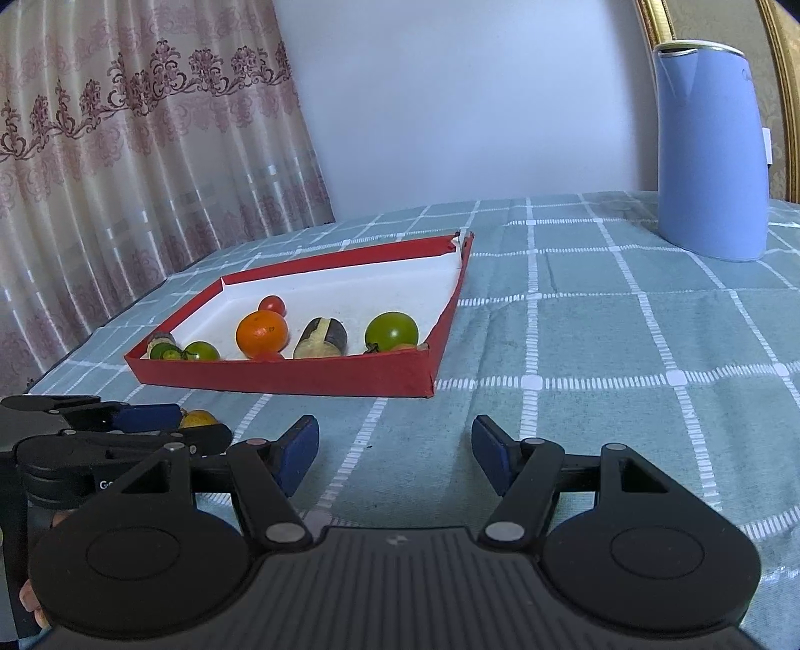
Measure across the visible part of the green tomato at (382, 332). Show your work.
Real size ≈ 3.4 cm
Edges: (365, 336), (416, 325)
Size in the image = √((416 - 365)² + (336 - 325)²) = 52 px
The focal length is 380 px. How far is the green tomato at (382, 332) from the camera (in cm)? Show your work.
Depth = focal length · real size / size in the image = 380 · 3.4 / 52 = 24.8 cm
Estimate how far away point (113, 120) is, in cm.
72.3
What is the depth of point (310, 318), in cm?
35.0
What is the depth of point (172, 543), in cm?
4.8
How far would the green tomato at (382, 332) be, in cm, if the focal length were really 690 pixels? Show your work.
Depth = focal length · real size / size in the image = 690 · 3.4 / 52 = 45.1 cm
